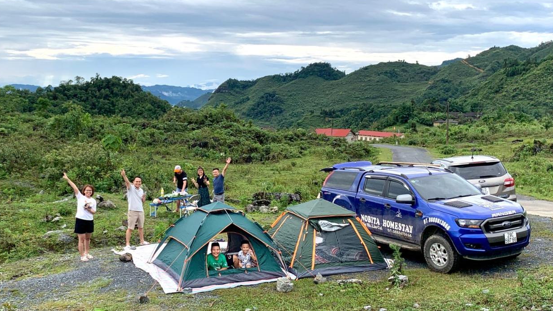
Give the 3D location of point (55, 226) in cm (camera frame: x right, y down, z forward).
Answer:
(-622, 199, 1302)

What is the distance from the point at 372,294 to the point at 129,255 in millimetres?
5689

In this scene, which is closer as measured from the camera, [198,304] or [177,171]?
[198,304]

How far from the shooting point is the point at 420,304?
281 inches

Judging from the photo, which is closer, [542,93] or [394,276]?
[394,276]

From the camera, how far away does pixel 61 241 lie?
39.0ft

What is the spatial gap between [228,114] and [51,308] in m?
38.8

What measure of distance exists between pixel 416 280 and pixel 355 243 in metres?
1.54

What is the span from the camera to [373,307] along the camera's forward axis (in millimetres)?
7242

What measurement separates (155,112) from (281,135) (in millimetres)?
19744

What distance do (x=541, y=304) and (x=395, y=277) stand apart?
235cm

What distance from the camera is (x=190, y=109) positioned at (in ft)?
178

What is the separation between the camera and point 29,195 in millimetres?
17176

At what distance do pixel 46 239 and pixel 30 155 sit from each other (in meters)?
12.1

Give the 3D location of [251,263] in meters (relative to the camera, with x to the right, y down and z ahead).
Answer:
(-0.50, 2.19, 9.32)

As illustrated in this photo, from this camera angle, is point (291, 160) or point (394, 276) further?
point (291, 160)

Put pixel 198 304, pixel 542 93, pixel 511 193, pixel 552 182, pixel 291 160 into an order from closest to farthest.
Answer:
pixel 198 304 < pixel 511 193 < pixel 552 182 < pixel 291 160 < pixel 542 93

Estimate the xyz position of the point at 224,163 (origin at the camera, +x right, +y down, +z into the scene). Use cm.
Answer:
(-349, 51, 3085)

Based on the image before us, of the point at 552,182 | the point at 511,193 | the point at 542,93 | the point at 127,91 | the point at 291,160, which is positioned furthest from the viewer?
the point at 542,93

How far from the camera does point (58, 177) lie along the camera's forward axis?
1943 cm

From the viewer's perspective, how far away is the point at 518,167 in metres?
26.5

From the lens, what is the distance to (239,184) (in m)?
21.7

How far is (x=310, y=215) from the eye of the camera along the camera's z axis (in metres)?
9.52
